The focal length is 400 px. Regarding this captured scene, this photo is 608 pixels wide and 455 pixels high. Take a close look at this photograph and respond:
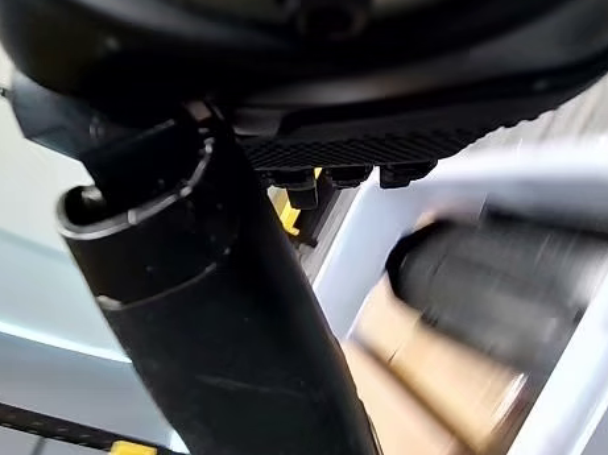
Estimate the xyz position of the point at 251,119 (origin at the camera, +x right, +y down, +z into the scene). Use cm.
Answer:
(-0.8, -1.6, 6.3)

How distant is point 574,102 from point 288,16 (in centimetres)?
103.0

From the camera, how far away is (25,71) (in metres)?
0.06

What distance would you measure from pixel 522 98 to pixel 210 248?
0.05 m

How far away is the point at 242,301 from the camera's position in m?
0.06

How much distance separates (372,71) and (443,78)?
10mm

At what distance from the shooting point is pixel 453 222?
447mm

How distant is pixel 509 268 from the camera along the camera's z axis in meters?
0.35

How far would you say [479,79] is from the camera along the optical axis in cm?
5.9

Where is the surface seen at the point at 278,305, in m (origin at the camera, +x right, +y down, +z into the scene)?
(-0.004, 0.013, 0.067)

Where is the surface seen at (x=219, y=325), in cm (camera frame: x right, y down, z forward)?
(-1.4, 1.6, 6.4)

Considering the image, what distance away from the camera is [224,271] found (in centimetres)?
6.2

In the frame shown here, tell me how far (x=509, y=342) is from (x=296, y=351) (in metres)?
0.32

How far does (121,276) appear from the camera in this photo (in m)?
0.06

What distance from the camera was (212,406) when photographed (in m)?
0.07

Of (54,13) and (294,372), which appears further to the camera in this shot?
(294,372)

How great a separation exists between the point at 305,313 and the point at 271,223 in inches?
0.70

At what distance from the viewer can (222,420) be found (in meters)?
0.07
